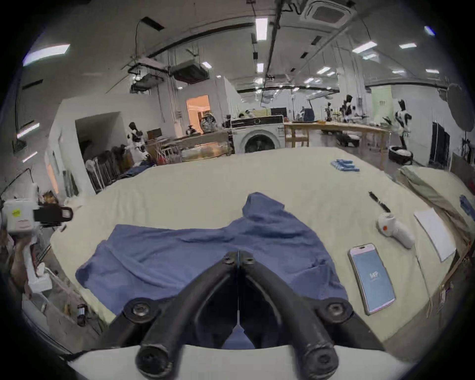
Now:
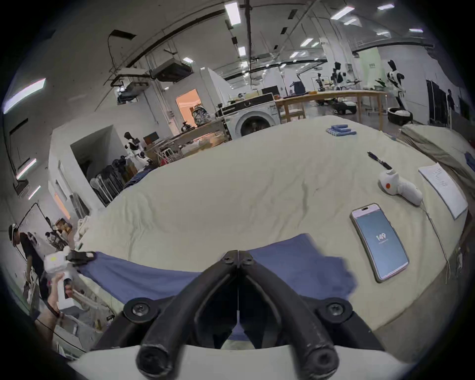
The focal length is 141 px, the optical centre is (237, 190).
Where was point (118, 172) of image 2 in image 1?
[115, 160]
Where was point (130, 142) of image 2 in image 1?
[134, 133]
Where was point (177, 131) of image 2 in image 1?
[180, 133]
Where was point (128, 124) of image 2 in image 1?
[135, 114]
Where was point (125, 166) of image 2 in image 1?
[123, 156]
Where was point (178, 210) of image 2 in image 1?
[174, 217]
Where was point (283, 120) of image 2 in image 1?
[288, 144]
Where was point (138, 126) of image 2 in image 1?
[144, 119]
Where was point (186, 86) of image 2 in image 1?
[199, 90]
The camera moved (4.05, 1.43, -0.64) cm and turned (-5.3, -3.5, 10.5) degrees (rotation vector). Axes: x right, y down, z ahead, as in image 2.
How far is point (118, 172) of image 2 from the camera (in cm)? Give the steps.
Same point in image 1: (115, 160)
Lens distortion: too large to triangulate
Depth ≈ 391.1 cm
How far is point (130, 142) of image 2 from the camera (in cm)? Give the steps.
Same point in image 1: (134, 133)
Lens distortion: too large to triangulate
Depth ≈ 313.0 cm
